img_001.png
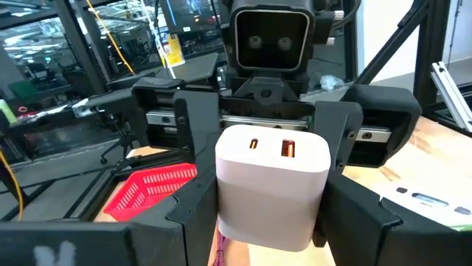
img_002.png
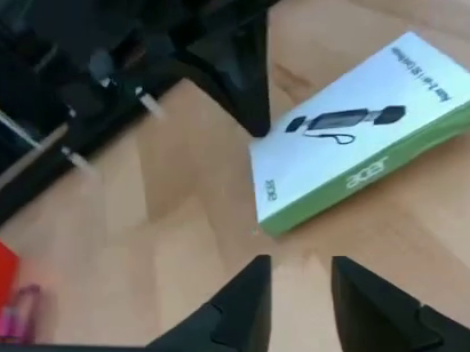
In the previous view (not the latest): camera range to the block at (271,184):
8.6 centimetres
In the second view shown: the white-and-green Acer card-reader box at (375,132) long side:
12.2 centimetres
